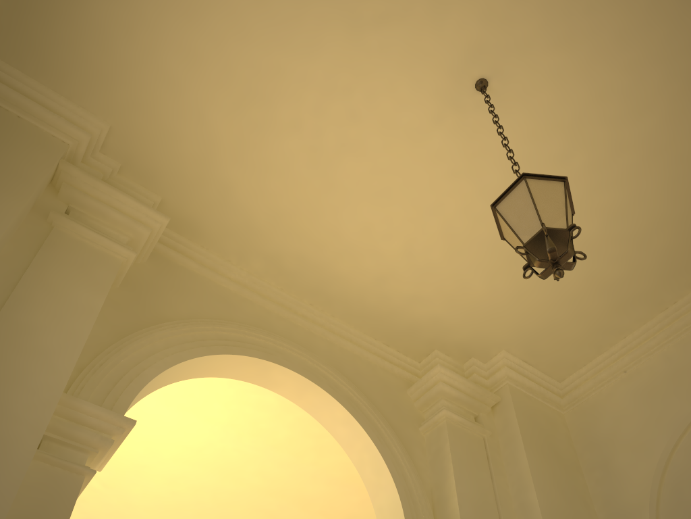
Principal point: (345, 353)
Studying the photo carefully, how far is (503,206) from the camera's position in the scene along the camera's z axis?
339 centimetres

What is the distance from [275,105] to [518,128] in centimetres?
207

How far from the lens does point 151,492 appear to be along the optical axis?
9.33 meters

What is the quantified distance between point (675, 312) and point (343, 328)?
3625 millimetres

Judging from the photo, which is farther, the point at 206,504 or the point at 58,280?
the point at 206,504

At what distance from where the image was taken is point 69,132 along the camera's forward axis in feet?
16.0

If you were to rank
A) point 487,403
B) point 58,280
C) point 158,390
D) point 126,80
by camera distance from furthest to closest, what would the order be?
point 158,390 > point 487,403 > point 126,80 > point 58,280

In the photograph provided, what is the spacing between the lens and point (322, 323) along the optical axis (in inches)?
256

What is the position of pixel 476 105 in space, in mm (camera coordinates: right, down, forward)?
(1095, -2072, 4928)

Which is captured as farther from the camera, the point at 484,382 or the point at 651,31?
the point at 484,382

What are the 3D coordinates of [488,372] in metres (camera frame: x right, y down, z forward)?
(1.72, 0.22, 7.07)

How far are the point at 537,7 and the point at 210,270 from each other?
3626mm

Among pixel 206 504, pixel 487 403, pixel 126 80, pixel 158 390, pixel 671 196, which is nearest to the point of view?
pixel 126 80

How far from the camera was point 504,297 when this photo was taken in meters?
6.38

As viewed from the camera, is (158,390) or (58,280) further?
(158,390)

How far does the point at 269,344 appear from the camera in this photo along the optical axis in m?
5.80

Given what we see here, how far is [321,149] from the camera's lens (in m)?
5.20

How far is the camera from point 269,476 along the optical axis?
8996mm

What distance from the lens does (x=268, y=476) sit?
8.99 meters

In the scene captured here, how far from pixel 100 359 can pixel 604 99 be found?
457 centimetres

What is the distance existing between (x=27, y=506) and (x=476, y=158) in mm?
4409

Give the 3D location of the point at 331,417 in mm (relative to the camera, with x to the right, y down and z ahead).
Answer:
(-140, 641, 5987)

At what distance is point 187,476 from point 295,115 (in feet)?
19.4
